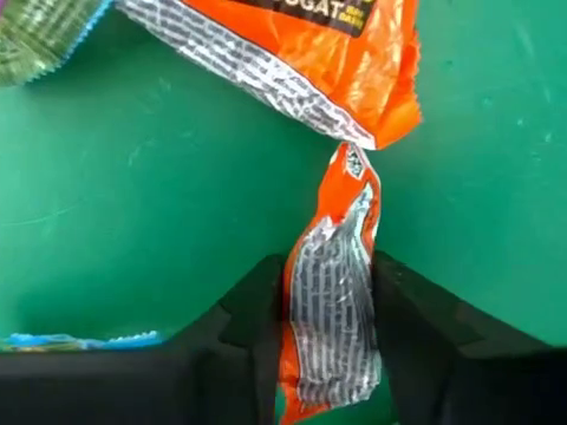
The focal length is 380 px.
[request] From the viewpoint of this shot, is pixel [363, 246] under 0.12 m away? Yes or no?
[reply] yes
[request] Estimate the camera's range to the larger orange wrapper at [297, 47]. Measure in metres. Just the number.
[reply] 0.079
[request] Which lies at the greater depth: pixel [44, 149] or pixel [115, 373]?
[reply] pixel [44, 149]
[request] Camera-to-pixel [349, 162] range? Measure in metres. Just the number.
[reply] 0.091
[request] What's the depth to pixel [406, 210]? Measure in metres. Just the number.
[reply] 0.105
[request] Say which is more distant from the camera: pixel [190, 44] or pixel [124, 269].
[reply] pixel [124, 269]
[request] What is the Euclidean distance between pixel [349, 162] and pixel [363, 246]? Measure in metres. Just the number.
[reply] 0.020
